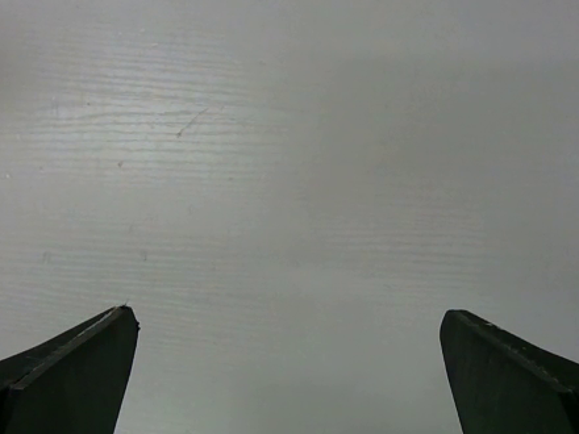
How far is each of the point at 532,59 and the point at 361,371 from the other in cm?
18.7

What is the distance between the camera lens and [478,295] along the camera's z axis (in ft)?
0.88

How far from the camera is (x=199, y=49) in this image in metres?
0.28

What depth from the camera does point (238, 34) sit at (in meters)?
0.28

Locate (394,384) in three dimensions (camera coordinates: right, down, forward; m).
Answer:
(0.054, 0.087, 0.264)

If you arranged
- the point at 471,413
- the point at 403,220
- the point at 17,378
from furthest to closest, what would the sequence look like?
the point at 403,220 → the point at 471,413 → the point at 17,378

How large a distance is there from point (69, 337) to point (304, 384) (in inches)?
6.75

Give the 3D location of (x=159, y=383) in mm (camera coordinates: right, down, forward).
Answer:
(-68, 88, 267)

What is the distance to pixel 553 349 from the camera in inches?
10.40

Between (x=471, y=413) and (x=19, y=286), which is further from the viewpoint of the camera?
(x=19, y=286)

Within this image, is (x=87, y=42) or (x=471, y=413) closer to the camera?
(x=471, y=413)

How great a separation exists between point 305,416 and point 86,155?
18.1 cm

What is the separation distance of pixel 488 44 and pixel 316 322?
0.568 feet

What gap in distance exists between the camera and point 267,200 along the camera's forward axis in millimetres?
275

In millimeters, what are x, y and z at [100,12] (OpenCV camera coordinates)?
(-103, -111, 286)

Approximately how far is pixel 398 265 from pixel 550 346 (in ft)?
0.29

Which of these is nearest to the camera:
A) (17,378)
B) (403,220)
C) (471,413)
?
(17,378)

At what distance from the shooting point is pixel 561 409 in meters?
0.08

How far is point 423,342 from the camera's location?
26.6 cm

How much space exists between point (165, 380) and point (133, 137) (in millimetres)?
131

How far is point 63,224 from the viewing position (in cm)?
27.6

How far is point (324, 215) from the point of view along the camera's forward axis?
27.3cm
